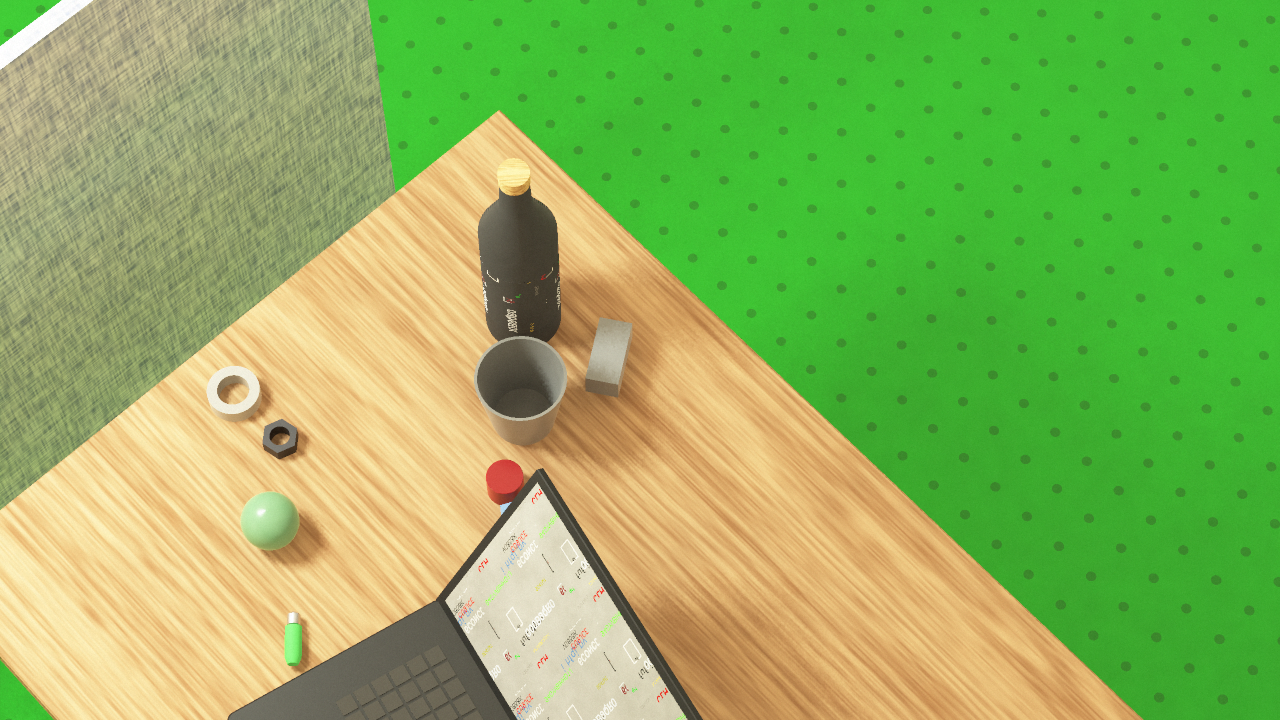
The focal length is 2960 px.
**Question:** Depth to the surface at [478, 378], please. A rough figure will do. Don't use digits.
**Answer:** Two hundred eighty-six centimetres.

**Question:** Depth to the bottle @ [519, 259], please. A rough figure will do. Don't use digits.
**Answer:** Two hundred seventy-nine centimetres.

**Question:** Depth to the cup @ [521, 388], please. A rough figure will do. Don't use digits.
**Answer:** Two hundred ninety-four centimetres.

**Question:** Depth to the nut @ [276, 430], please. A rough figure will do. Don't use digits.
**Answer:** Two hundred ninety-two centimetres.

